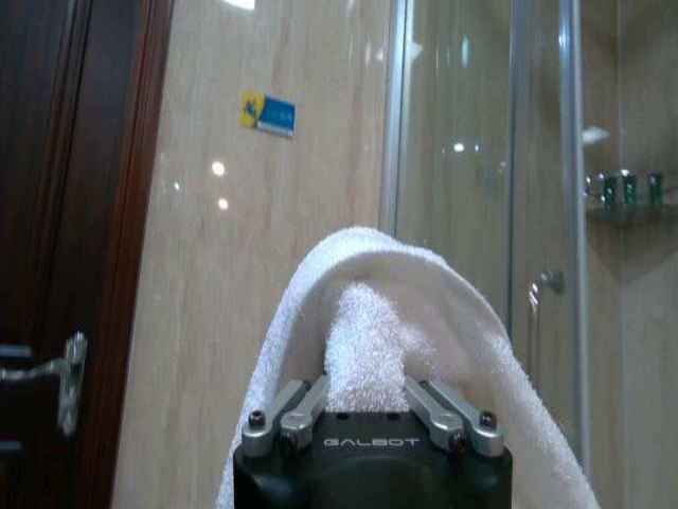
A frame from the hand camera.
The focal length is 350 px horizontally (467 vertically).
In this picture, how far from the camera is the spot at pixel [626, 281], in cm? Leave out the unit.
108.3

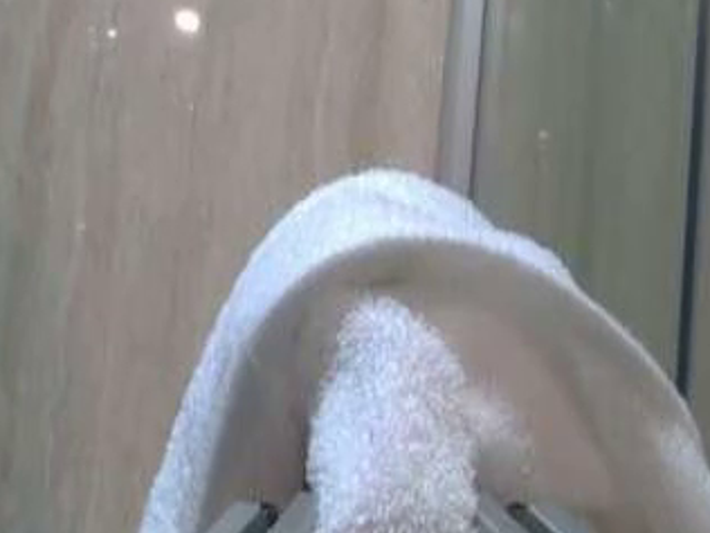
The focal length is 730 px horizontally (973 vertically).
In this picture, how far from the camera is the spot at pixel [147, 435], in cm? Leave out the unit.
71.5

